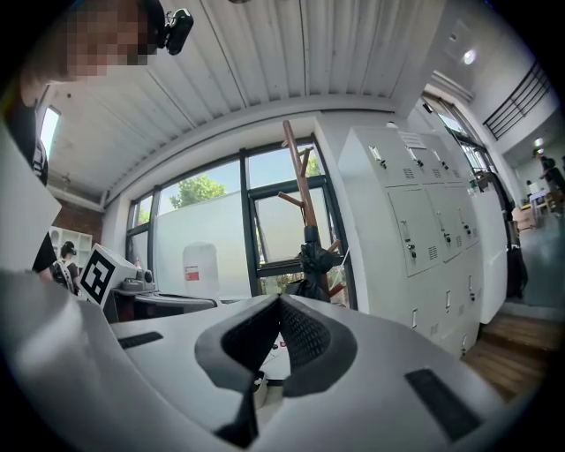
1. camera to the spot at pixel 379,151 distance pls
[meters]
0.599 metres
2. what is distance between the spot at pixel 392,284 and the umbrella at 315,260
[meters]
0.579 metres
3. Say the depth of the spot at pixel 250,192. [meters]
1.384 metres
